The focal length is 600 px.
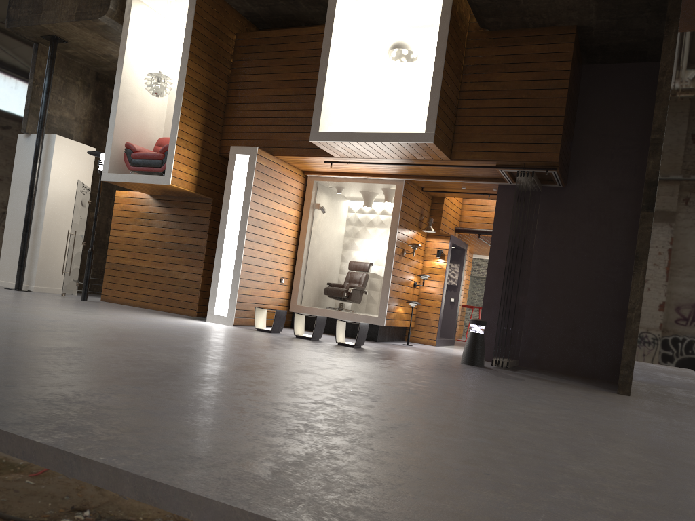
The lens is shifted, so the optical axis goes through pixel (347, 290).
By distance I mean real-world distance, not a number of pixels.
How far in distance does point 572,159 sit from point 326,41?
4402 mm

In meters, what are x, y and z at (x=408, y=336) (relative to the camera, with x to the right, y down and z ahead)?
(1.17, 0.87, 11.42)

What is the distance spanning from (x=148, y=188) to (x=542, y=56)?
6.97 m

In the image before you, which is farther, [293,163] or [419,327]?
[419,327]

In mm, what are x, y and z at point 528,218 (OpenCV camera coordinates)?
(2720, -1079, 9038)

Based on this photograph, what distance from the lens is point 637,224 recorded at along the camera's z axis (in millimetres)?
9411

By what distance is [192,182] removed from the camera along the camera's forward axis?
34.8ft

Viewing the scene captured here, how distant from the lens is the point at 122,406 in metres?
3.22

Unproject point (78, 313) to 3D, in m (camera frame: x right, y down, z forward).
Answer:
(-3.87, 0.32, 8.64)

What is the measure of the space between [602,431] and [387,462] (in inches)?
97.5

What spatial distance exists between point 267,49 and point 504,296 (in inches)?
242

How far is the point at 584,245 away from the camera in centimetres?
972

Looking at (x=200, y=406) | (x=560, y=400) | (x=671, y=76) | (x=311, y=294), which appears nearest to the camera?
(x=200, y=406)

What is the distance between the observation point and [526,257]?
9.29 meters

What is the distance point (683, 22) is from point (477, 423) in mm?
12521

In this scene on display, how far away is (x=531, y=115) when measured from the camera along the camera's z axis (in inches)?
347

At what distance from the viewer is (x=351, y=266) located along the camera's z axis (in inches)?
501

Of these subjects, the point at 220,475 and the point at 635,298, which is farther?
the point at 635,298

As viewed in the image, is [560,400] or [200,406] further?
[560,400]

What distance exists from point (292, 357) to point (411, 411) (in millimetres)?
2660

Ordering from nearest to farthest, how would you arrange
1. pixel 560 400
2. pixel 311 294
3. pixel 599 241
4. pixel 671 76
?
pixel 560 400 → pixel 671 76 → pixel 599 241 → pixel 311 294

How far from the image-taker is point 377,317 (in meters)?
11.0

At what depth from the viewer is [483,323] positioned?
891 cm
